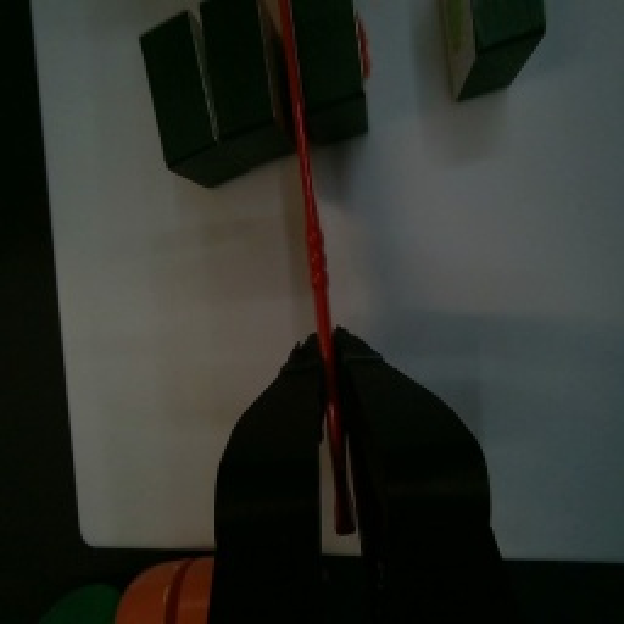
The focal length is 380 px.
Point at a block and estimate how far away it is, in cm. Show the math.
Position in the image: (325, 30)
Edges: (300, 73), (361, 65)
Apparent span = √((361 - 300)² + (73 - 65)²) = 62 px
Physical span ≈ 1.9 cm
Distance from the camera = focal length · physical span / apparent span = 380 · 1.9 / 62 = 11.6 cm
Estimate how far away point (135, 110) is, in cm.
17.8
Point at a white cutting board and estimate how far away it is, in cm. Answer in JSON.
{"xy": [478, 244], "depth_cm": 15.6}
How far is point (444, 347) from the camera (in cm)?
16.1
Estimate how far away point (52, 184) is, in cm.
18.9
